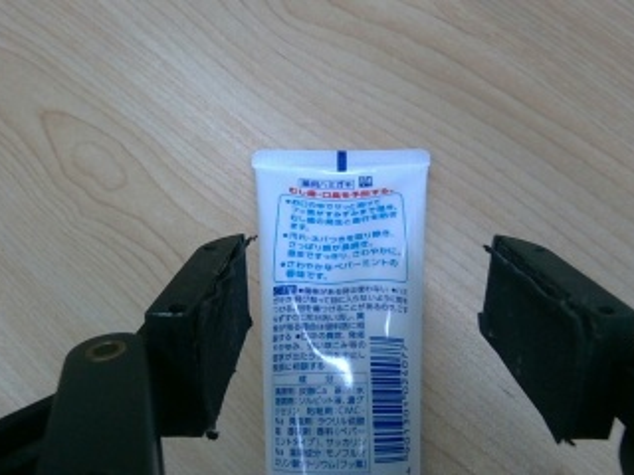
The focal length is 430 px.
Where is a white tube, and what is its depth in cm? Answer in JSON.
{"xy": [341, 198], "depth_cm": 14.6}
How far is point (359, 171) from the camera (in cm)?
15.1
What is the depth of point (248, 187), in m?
0.156
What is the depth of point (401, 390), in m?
0.120
